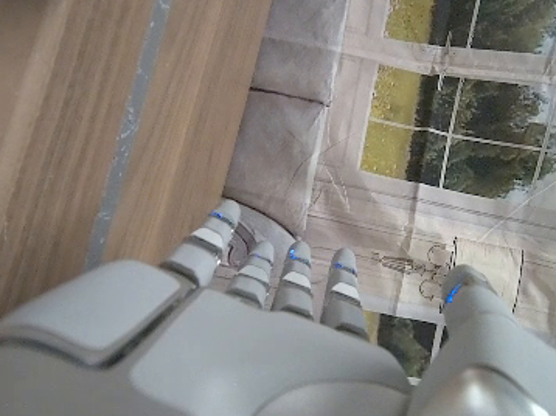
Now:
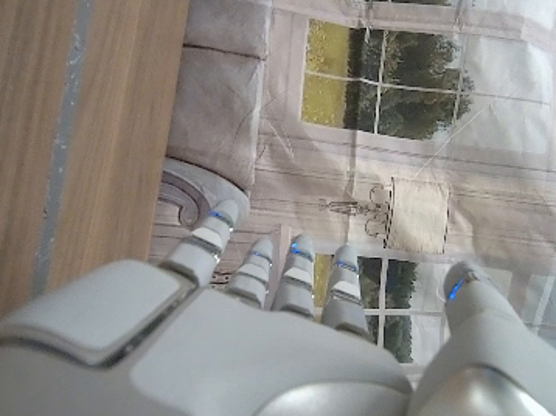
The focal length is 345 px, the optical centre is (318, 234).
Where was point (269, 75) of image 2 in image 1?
[331, 121]
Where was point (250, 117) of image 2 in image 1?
[308, 162]
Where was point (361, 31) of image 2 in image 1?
[433, 78]
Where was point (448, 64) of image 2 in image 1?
[532, 117]
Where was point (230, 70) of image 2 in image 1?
[293, 115]
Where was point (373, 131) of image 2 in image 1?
[438, 185]
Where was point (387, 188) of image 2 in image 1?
[449, 249]
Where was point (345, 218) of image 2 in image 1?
[398, 275]
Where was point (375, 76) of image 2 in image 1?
[445, 127]
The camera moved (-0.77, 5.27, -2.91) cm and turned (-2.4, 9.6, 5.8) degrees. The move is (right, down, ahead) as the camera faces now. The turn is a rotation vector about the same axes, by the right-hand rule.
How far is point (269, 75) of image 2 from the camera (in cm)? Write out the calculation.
Same point in image 1: (331, 121)
Lens distortion: small, but non-square pixels can throw off triangulation
Depth by eye ≈ 53.2 cm
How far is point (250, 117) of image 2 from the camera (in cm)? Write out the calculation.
Same point in image 1: (308, 162)
Lens distortion: small, but non-square pixels can throw off triangulation
Depth by eye ≈ 53.0 cm
